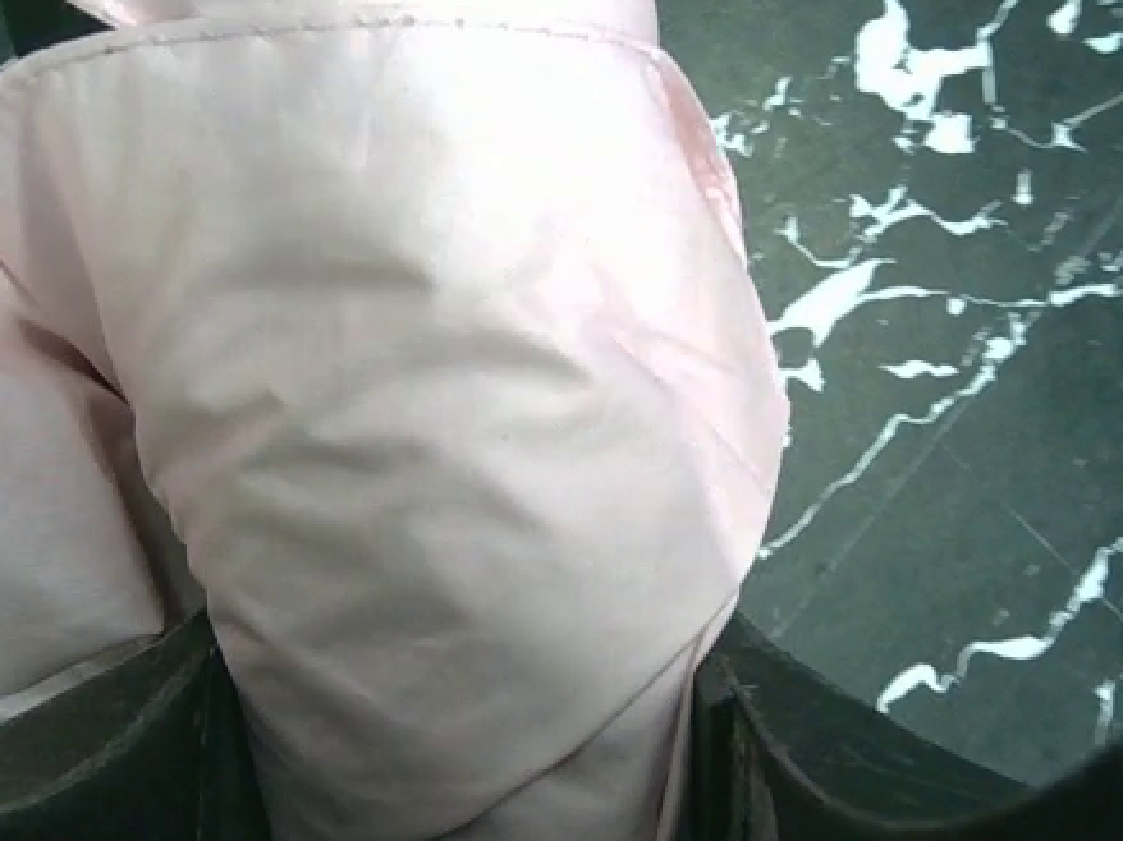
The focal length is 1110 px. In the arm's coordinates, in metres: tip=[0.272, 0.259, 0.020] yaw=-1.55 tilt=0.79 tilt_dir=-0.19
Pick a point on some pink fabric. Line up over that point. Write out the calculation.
Pink fabric: at (272, 308)
Spot straight below the gripper: (475, 584)
Gap right in the image: about -0.025 m
Gap up in the image: about 0.036 m
Image right, in the arm's axes = (cos(yaw), sin(yaw)) = (cos(-1.55), sin(-1.55)) = (0.021, -1.000)
Image up, in the arm's axes = (-sin(yaw), cos(yaw)) = (1.000, 0.021)
Move = gap right * image right + gap up * image up = -0.025 * (0.021, -1.000) + 0.036 * (1.000, 0.021) = (0.035, 0.026) m
Goal = tip + move = (0.272, 0.259) + (0.035, 0.026) = (0.307, 0.285) m
Distance to move = sqrt(0.035^2 + 0.026^2) = 0.044 m
Already lined up (within 0.02 m)? 0.044 >= 0.02, so no
